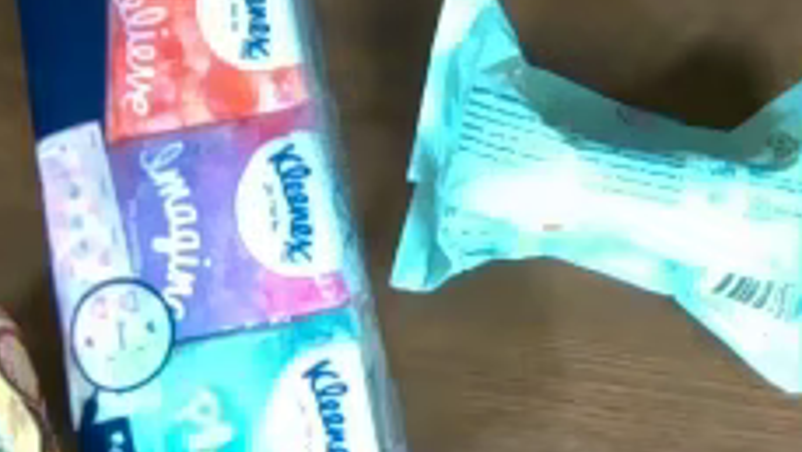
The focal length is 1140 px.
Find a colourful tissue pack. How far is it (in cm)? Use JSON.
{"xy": [232, 404], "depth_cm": 27.0}
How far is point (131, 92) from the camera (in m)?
0.29
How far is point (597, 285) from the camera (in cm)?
32.4
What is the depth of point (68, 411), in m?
0.33
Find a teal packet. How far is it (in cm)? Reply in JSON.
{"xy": [558, 176], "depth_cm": 28.2}
